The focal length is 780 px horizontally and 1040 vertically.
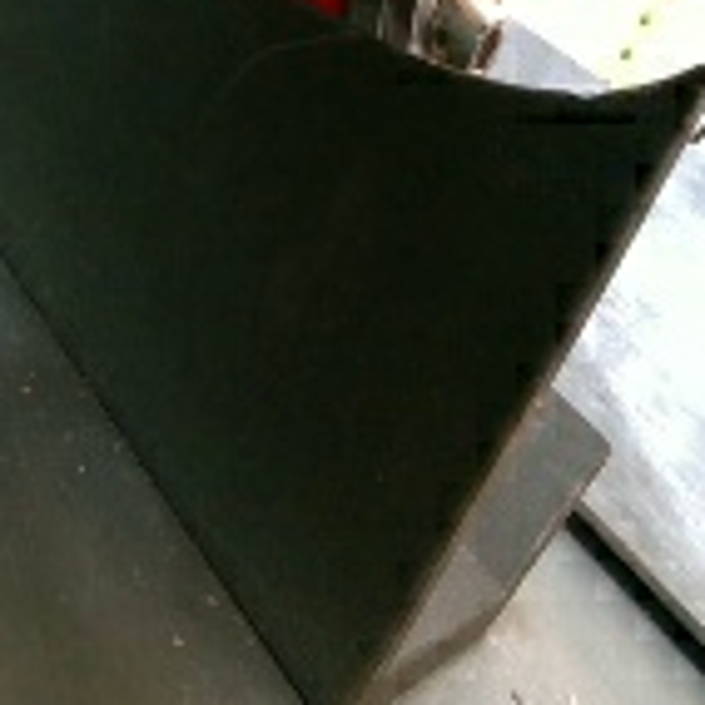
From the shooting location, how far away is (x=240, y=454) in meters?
0.11

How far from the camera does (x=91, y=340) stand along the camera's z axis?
123mm

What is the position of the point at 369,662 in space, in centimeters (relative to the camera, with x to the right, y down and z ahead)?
(0.2, 2.9, 10.2)

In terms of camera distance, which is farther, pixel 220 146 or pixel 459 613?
pixel 459 613

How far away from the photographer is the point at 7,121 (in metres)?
0.14

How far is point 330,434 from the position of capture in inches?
4.16

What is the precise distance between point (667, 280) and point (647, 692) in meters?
0.19

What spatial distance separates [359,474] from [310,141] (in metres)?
0.04

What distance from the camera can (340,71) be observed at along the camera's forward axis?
0.352 feet

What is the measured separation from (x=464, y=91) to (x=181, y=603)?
2.38 inches

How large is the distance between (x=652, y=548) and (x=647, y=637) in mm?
38

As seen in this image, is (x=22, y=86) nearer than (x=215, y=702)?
No

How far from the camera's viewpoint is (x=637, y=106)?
9.2cm

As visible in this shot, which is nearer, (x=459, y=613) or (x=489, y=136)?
(x=489, y=136)

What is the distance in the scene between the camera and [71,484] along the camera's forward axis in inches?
3.94

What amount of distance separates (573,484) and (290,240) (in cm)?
9.9

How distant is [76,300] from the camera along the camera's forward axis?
4.92 inches

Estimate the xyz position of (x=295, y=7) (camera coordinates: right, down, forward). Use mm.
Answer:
(-8, -38, 111)

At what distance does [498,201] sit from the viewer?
0.10m

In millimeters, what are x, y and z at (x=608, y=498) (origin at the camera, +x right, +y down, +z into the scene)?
(95, 41, 310)

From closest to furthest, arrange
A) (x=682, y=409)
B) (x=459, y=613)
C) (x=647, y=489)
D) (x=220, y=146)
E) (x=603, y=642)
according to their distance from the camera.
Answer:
1. (x=220, y=146)
2. (x=459, y=613)
3. (x=603, y=642)
4. (x=647, y=489)
5. (x=682, y=409)

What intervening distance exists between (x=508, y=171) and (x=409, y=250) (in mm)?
15

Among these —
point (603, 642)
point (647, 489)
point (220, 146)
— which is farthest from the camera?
point (647, 489)
